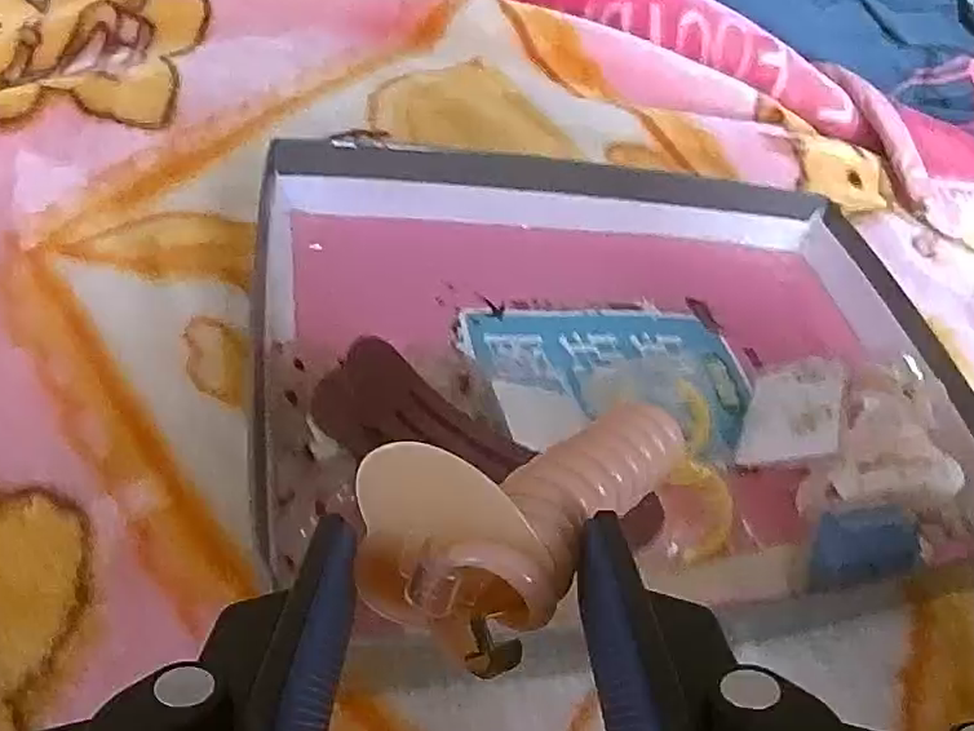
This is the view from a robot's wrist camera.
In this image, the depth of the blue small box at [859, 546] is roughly 10 inches.
